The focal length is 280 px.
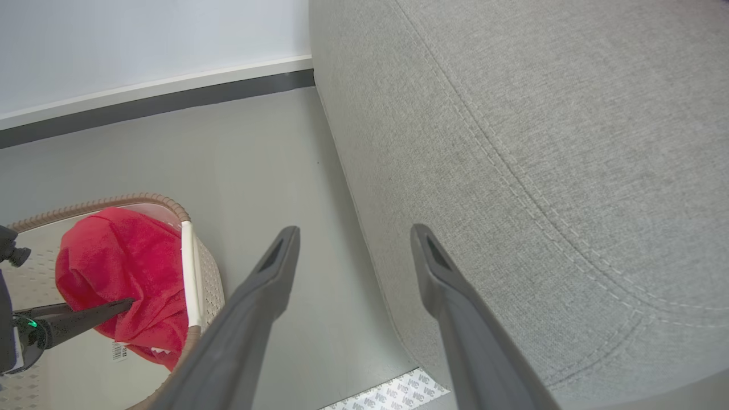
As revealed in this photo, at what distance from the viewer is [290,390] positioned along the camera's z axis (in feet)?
1.131

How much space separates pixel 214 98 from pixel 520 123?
0.606 m

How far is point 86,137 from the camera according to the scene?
547 mm

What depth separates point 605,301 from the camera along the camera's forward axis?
0.368 feet

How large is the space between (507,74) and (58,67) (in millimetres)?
666

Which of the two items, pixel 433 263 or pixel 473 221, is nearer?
pixel 433 263

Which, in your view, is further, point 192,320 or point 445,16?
point 192,320

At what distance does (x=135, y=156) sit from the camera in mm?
522

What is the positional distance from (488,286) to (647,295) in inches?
2.45

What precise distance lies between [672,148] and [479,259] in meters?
0.094

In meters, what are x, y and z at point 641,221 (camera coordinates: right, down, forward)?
(0.114, 0.007, 0.109)

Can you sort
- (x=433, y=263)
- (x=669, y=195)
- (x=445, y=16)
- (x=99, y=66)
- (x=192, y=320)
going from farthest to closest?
(x=99, y=66), (x=192, y=320), (x=445, y=16), (x=669, y=195), (x=433, y=263)

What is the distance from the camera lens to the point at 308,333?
0.373m

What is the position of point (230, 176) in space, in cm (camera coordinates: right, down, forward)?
(-23.7, -5.1, 49.5)

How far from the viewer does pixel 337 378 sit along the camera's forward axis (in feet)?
1.146

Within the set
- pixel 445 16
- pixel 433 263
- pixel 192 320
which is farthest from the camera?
pixel 192 320

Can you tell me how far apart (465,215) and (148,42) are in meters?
0.581

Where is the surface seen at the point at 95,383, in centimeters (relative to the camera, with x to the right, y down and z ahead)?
(-34.1, 22.8, 33.3)

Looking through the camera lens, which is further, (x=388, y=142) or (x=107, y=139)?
(x=107, y=139)

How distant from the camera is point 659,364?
0.364 feet

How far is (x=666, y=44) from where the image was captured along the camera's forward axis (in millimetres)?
126

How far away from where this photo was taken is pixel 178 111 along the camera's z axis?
22.31 inches

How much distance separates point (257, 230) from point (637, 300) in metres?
0.438
